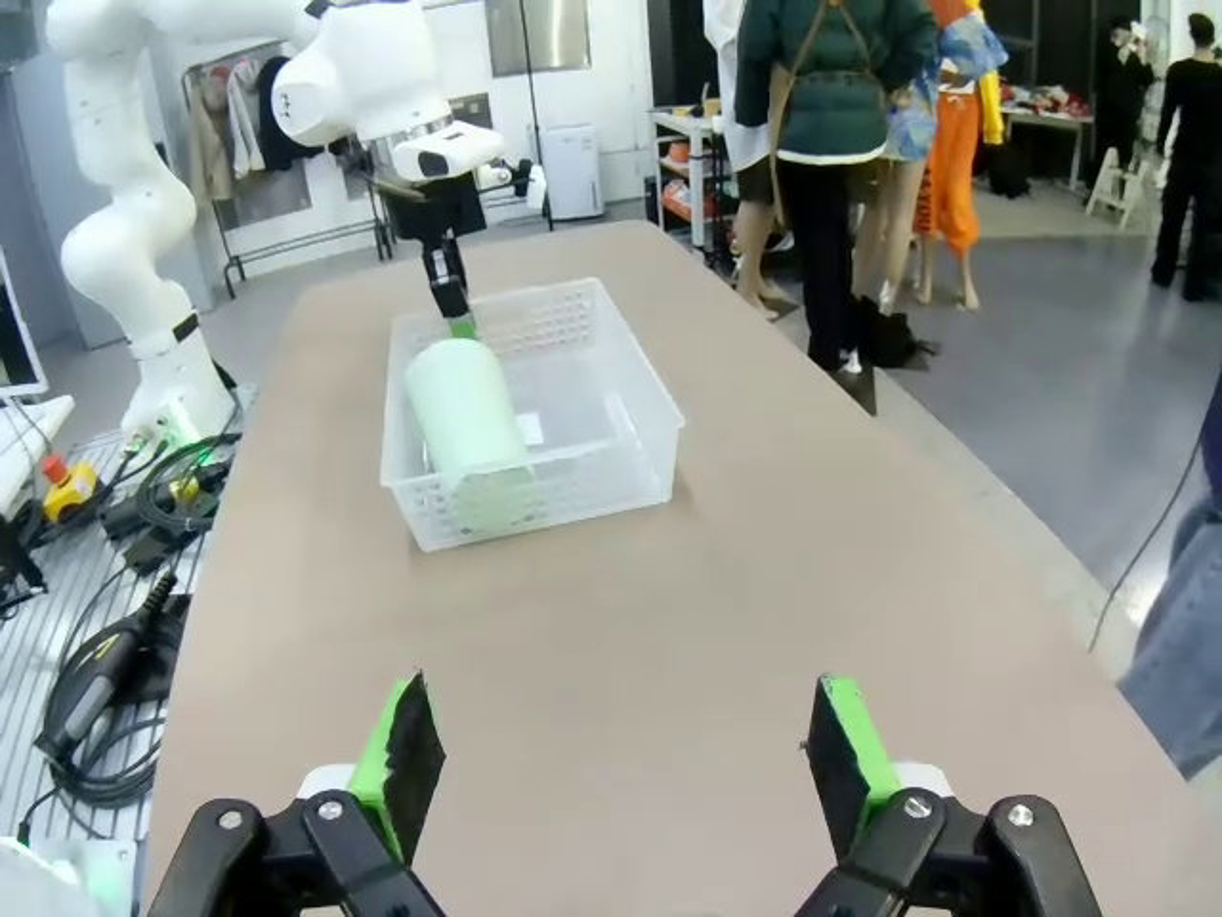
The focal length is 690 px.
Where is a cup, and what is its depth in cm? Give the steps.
Position in the image: (468, 436)
Edge pixels: (428, 452), (516, 421)
Apparent size = sqrt((516 - 428)**2 + (452 - 421)**2) = 93 px
True size ~ 7.1 cm
Distance = focal length * true size / apparent size = 690 * 7.1 / 93 = 52.7 cm
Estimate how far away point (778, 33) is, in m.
1.604
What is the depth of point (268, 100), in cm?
305.4
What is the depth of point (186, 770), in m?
0.352
